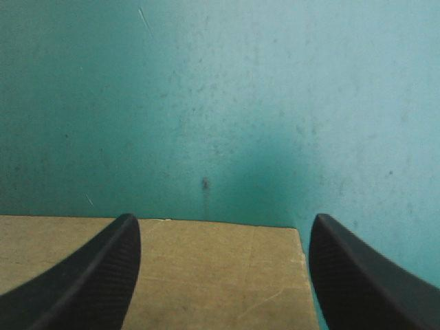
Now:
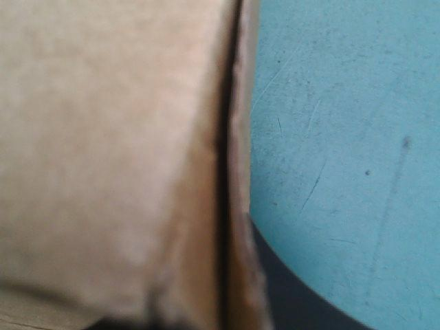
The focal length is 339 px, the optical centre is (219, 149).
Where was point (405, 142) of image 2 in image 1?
[200, 186]
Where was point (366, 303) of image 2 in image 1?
out of view
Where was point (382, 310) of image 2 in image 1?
out of view
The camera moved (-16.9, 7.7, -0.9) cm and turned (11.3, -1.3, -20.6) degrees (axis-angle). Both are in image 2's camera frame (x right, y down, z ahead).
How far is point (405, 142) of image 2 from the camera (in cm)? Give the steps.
Match in image 1: (200, 186)
Lens distortion: small
Without the rotation = (200, 186) rotated by (-11.3, 1.3, 20.6) degrees = (182, 246)
Shift in x = 182 - 405 = -223 px
Pixels from centre = 182 - 219 = -37 px
Depth = (focal length * move right - pixels from centre * move ahead) / shift = (339 * (-16.9) - (-37) * (-0.9)) / (-223) = (-5729.1 - 33.3) / (-223) = -5762.4 / (-223) = 25.8 cm
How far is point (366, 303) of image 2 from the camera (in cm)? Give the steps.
Match in image 1: out of view, so can't triangulate
Depth by eye ~ 24.2 cm
